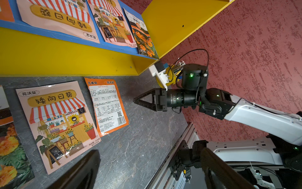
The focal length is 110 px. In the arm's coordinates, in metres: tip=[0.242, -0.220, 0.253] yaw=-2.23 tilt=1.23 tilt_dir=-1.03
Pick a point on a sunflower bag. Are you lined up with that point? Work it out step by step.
Sunflower bag: pixel (57, 117)
Spot straight below the gripper: (72, 165)
Offset right in the picture ≈ -0.063 m
Offset up in the picture ≈ 0.086 m
Picture right, in the arm's axes = (cos(yaw), sin(yaw)) = (cos(-2.23), sin(-2.23)) = (-0.612, -0.790)
Picture up, in the arm's axes = (-sin(yaw), cos(yaw)) = (0.790, -0.612)
Move = offset right × picture right + offset up × picture up = -0.063 × (-0.612, -0.790) + 0.086 × (0.790, -0.612) = (0.106, -0.003) m
New position = tip + move = (0.242, -0.220) + (0.106, -0.003) = (0.348, -0.223) m
Length of the move = √(0.106² + (-0.003)²) = 0.106 m
Lined up (within 0.02 m)? 0.106 ≥ 0.02, so no
